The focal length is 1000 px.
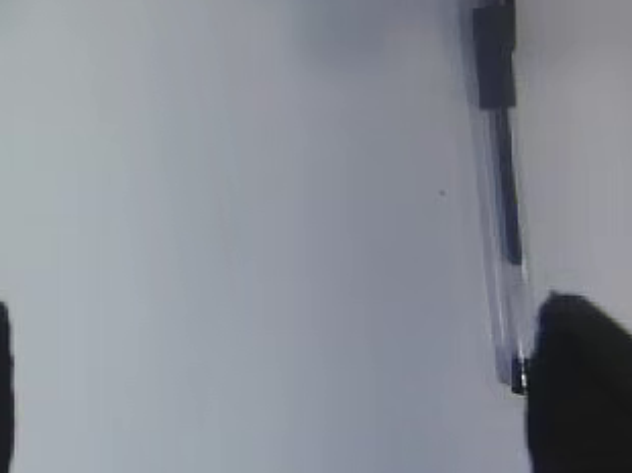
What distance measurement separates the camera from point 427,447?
306 millimetres

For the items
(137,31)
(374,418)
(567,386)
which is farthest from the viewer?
(374,418)

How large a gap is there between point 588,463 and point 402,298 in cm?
19.3

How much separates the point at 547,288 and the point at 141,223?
4.76 inches

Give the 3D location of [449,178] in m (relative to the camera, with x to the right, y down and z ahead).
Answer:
(0.039, -0.017, 0.297)

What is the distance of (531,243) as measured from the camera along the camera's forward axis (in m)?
0.304

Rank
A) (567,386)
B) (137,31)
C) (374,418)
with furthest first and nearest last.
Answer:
(374,418)
(137,31)
(567,386)

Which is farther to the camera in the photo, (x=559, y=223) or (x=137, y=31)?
(x=559, y=223)

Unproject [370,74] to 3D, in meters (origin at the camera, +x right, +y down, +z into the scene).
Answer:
(0.016, -0.047, 0.289)

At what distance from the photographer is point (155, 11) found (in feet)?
0.907

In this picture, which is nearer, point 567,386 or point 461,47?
point 567,386

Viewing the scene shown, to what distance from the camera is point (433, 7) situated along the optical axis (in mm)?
290

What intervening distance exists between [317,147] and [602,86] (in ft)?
0.287

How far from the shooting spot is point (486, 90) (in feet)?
0.956

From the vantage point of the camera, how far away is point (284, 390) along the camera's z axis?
0.973 feet

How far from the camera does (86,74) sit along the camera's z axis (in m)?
0.276

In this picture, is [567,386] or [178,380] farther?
[178,380]

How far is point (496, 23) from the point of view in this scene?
0.288 meters

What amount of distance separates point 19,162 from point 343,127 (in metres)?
0.093

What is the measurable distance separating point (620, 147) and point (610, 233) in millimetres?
26

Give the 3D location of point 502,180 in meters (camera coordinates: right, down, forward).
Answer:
(0.055, -0.017, 0.299)

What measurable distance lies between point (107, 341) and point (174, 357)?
0.064ft

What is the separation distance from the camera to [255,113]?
0.935 feet
